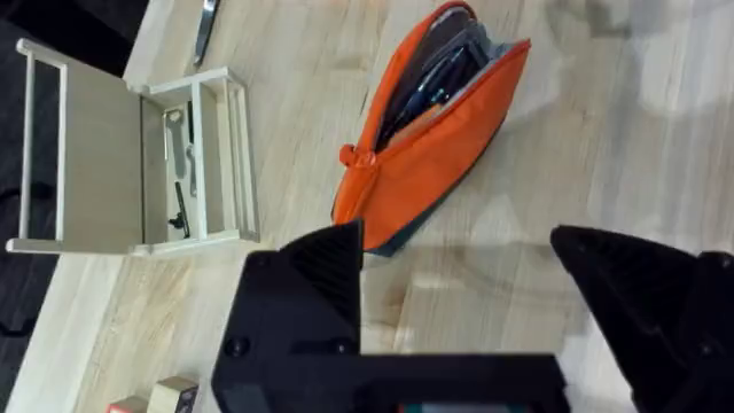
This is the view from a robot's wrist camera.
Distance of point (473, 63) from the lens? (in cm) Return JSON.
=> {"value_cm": 38.8}
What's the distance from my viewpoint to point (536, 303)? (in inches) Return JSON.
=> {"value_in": 14.5}
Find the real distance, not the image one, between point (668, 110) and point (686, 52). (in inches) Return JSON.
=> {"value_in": 2.3}
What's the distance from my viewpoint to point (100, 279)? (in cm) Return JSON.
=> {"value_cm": 47.4}
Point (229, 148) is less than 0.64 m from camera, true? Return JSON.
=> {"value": true}
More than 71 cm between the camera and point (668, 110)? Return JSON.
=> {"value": false}
